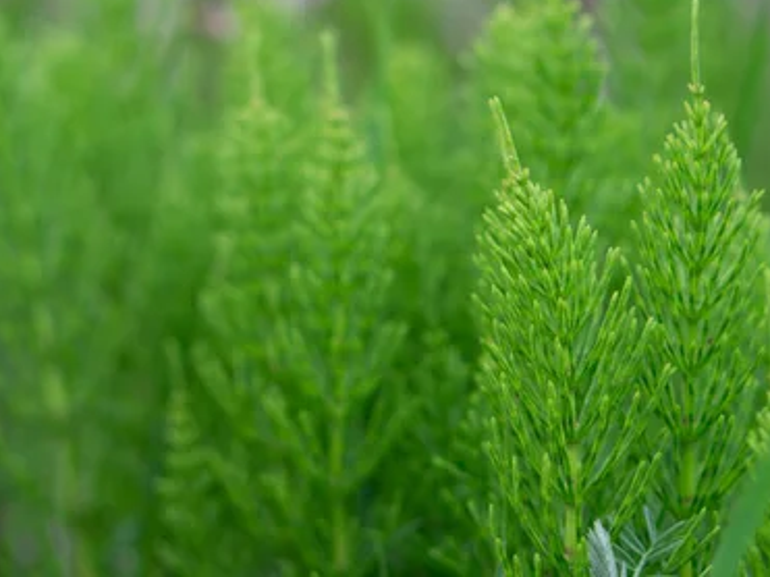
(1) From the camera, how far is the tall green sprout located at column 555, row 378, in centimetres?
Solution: ~84.8 cm
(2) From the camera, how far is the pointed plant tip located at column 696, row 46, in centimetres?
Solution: ~82.2 cm
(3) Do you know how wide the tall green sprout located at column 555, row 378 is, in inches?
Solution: ~2.9 in
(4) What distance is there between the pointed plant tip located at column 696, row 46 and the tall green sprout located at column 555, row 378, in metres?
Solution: ~0.160 m
